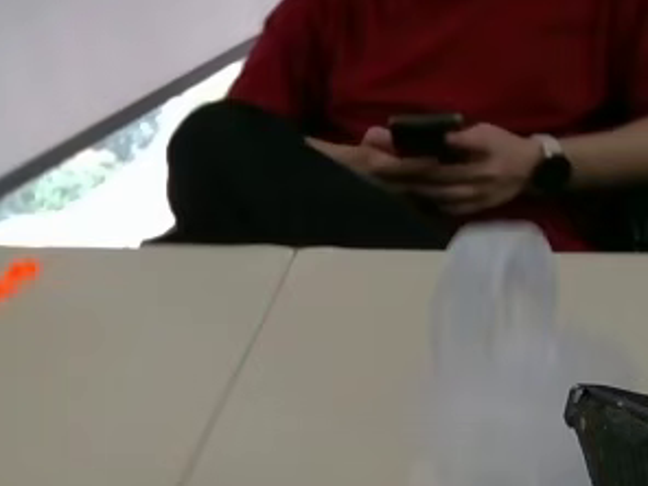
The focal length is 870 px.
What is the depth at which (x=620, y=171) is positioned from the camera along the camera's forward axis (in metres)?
1.044

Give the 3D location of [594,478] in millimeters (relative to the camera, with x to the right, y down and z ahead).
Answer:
(30, 26, 98)

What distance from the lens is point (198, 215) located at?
822 millimetres

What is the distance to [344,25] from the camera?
1.165m

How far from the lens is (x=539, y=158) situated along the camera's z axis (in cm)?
101.5

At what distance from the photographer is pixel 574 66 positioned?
43.19 inches

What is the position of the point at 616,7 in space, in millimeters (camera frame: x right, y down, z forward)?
(334, -270, 1098)

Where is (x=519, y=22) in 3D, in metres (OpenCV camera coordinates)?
(0.227, -0.258, 1.103)

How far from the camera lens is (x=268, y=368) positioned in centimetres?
52.9

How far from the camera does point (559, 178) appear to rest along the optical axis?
1027 millimetres

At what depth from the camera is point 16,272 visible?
66.3 centimetres

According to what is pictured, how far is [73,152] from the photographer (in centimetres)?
118.9
